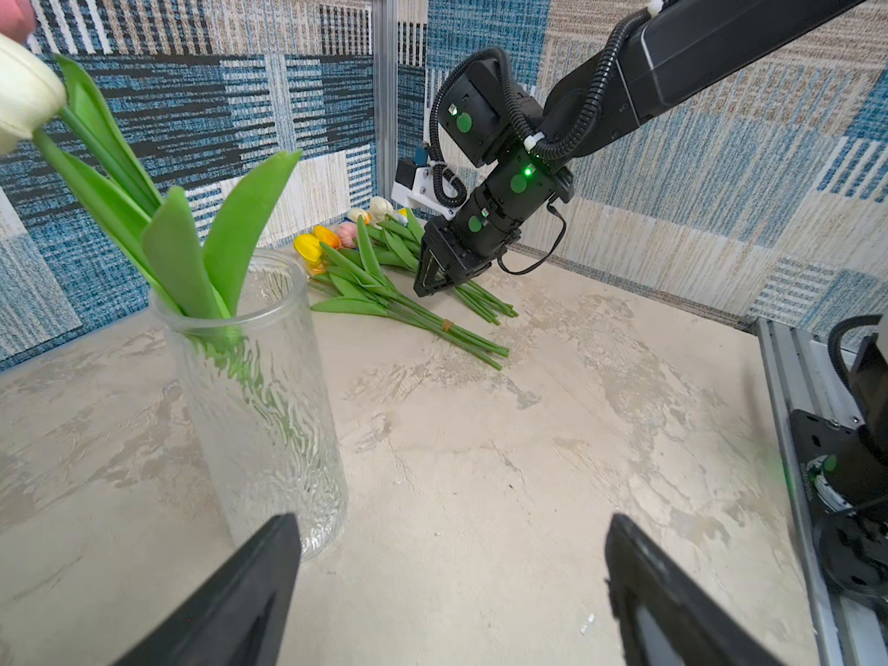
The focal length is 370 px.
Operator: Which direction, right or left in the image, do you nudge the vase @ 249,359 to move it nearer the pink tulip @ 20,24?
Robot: left
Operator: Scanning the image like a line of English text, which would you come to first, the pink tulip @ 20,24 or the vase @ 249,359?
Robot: the pink tulip
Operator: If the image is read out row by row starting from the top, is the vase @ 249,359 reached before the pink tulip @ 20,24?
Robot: no
